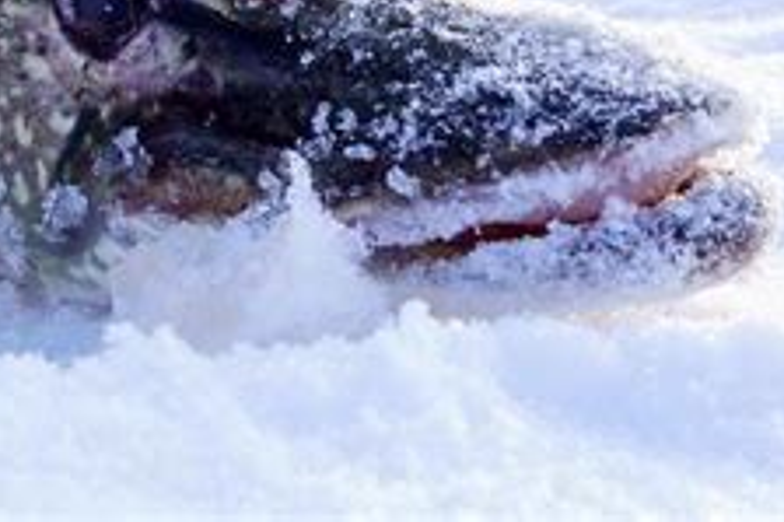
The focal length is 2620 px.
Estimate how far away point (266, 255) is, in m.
0.412
